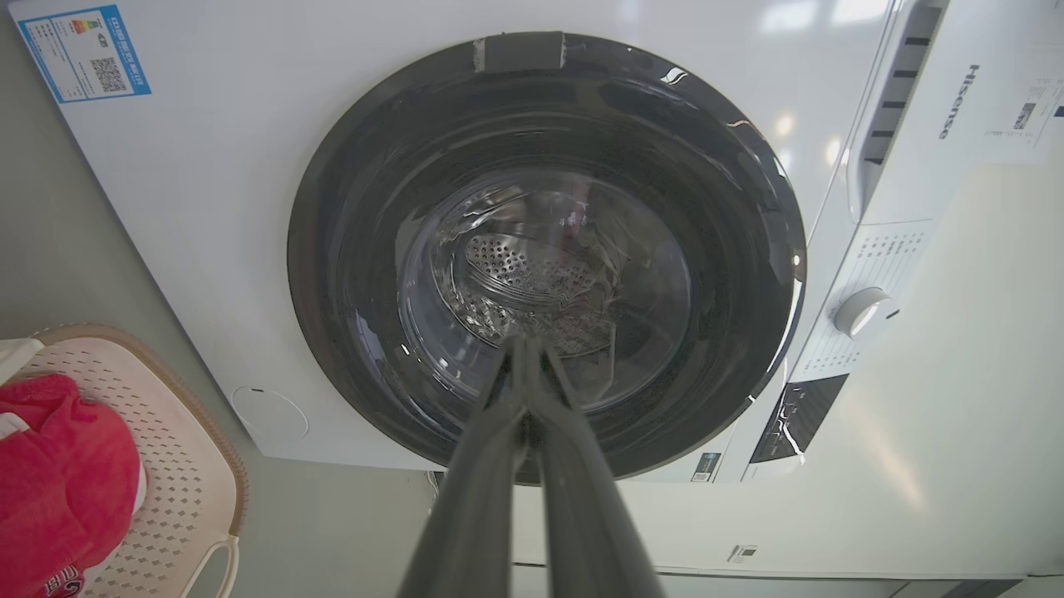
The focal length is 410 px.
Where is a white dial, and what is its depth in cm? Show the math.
Location: (861, 311)
Endpoints: (844, 333), (885, 292)
Size in pixels = √((885 - 844)² + (333 - 292)²) = 58 px
Physical size ≈ 4.8 cm
Distance from the camera = focal length · physical size / size in pixels = 410 · 4.8 / 58 = 33.9 cm
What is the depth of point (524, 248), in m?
0.396
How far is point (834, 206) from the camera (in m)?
0.310
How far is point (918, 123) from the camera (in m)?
0.269
